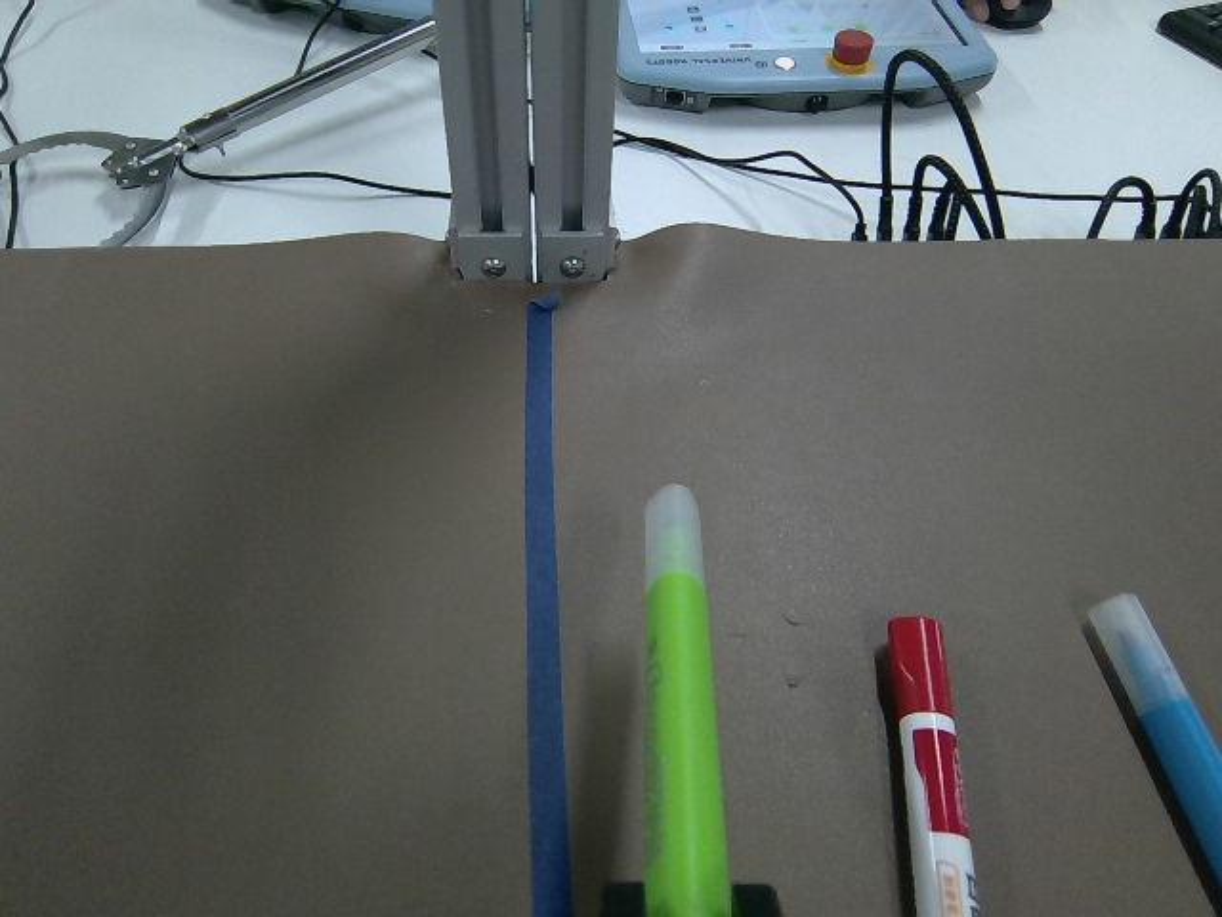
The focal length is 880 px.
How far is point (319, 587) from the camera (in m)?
0.281
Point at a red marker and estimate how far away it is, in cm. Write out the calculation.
Pixel: (940, 845)
Edges: (903, 771), (958, 764)
Apparent size = sqrt((958 - 903)^2 + (771 - 764)^2) = 55 px
Actual size ≈ 1.5 cm
Distance = focal length * actual size / apparent size = 880 * 1.5 / 55 = 24.0 cm
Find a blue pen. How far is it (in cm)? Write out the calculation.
Pixel: (1173, 725)
Edges: (1151, 747), (1203, 722)
Apparent size = sqrt((1203 - 1151)^2 + (747 - 722)^2) = 58 px
Actual size ≈ 1.6 cm
Distance = focal length * actual size / apparent size = 880 * 1.6 / 58 = 24.3 cm
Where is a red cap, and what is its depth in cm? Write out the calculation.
Pixel: (913, 639)
Edges: (911, 617), (924, 710)
Apparent size = sqrt((924 - 911)^2 + (710 - 617)^2) = 94 px
Actual size ≈ 2.9 cm
Distance = focal length * actual size / apparent size = 880 * 2.9 / 94 = 27.1 cm
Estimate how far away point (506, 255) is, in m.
0.363
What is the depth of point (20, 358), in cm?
33.9
